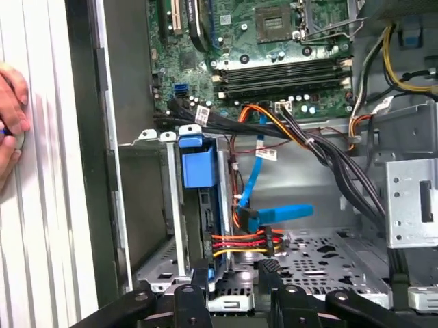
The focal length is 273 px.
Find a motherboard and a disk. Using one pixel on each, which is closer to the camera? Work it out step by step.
Motherboard: pixel (274, 41), depth ~ 33.2 cm
Disk: pixel (199, 171), depth ~ 21.0 cm
Depths: 21.0 < 33.2
Answer: disk
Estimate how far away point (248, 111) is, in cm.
31.3
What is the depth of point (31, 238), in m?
0.417
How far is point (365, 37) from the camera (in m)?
0.328
